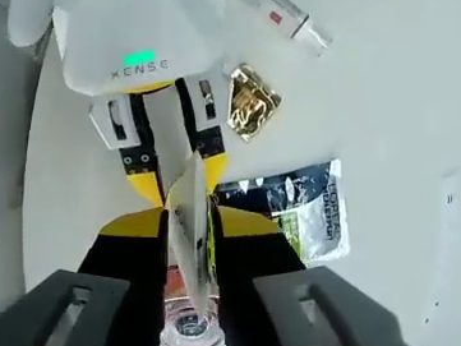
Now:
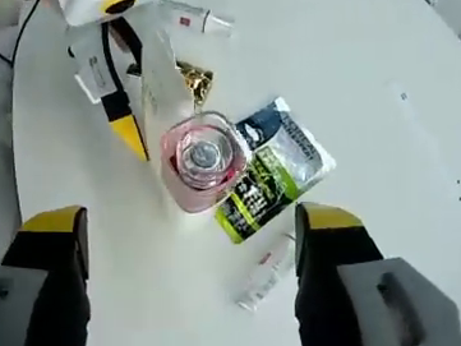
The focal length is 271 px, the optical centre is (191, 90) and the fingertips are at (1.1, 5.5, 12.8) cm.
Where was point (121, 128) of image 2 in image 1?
[140, 182]
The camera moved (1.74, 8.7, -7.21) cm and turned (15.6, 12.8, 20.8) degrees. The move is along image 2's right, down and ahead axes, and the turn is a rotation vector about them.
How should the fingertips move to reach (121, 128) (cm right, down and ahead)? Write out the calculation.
Same point in image 1: (140, 182)
Lens distortion: small
Without the rotation = (140, 182) rotated by (-15.6, -12.8, -20.8) degrees = (122, 311)
Shift in y = 311 - 128 = 183 px
Pixels from centre = 311 - 90 = 221 px
Depth = (focal length * move down - pixels from centre * move ahead) / shift = (271 * 8.7 - 221 * (-7.21)) / 183 = (2357.7 - (-1593.41)) / 183 = 3951.11 / 183 = 21.6 cm
Right of the camera = (x - centre x) * depth / focal length = (121 - 191) * 21.6 / 271 = -5.6 cm
Down from the camera = (y - centre y) * depth / focal length = (128 - 90) * 21.6 / 271 = 3.0 cm
Offset = (right, down, depth) - fingertips = (-5.6, 3.0, 21.6) - (1.1, 5.5, 12.8) = (-6.7, -2.5, 8.8) cm
Between the fingers? no
